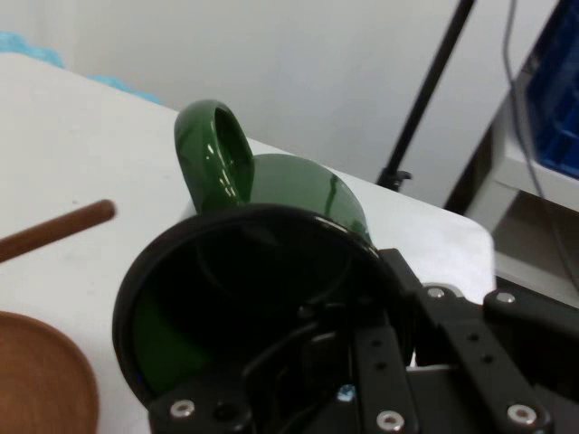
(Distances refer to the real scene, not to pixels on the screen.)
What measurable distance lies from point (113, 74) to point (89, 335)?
2.449 feet

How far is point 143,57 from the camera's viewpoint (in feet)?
3.21

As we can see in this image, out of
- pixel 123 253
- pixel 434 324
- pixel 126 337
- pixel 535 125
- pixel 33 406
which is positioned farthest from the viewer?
pixel 535 125

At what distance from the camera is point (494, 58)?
87.0 centimetres

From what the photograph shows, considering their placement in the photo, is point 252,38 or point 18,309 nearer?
point 18,309

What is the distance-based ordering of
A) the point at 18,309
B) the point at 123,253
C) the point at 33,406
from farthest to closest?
the point at 123,253 → the point at 18,309 → the point at 33,406

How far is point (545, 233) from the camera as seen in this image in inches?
54.22

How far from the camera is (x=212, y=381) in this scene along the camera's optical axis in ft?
0.39

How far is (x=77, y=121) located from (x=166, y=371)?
441 mm

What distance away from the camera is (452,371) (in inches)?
4.54

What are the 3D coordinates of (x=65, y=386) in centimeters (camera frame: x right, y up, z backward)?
(-13.3, -10.1, -32.8)

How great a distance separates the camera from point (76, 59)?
1.00 metres

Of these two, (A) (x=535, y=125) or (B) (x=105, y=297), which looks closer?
(B) (x=105, y=297)

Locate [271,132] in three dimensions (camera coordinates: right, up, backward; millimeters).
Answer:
(-34, 159, -1031)

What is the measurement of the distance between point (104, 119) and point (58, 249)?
0.19 metres

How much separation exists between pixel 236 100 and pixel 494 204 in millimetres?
514

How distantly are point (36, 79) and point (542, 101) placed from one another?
936 mm

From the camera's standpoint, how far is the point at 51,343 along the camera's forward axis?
34.8 cm

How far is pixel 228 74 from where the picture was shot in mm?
971

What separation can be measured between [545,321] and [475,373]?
0.134 feet

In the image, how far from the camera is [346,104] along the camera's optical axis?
971mm

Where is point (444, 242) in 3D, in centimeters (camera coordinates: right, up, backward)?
(15.9, -2.7, -56.5)

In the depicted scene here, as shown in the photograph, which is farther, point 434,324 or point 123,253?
point 123,253
